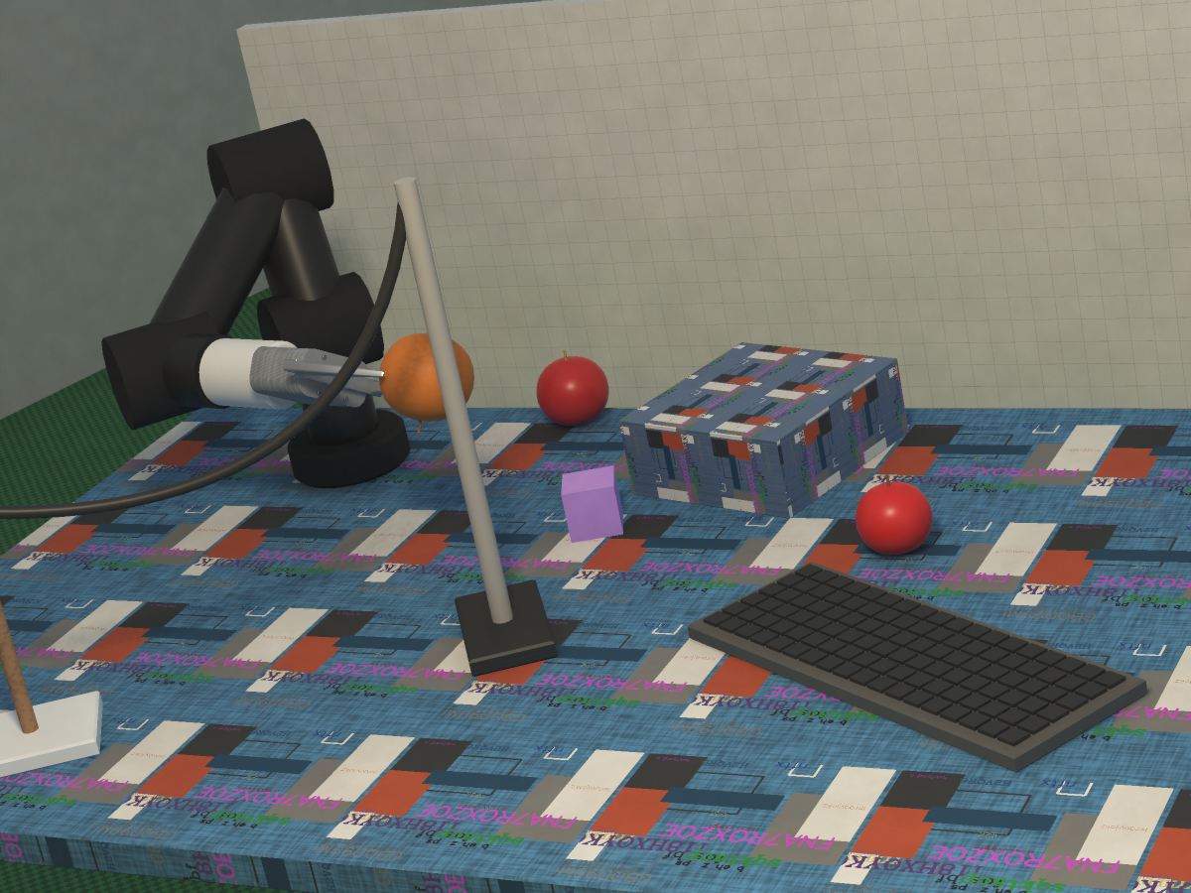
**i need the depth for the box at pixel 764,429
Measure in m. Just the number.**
2.28

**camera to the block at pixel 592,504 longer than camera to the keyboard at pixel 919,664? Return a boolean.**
true

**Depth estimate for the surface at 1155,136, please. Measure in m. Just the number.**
2.50

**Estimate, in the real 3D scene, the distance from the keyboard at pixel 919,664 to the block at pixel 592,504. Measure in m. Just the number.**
0.43

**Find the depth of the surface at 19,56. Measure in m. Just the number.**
5.10

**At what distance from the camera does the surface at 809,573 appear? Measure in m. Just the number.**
2.13

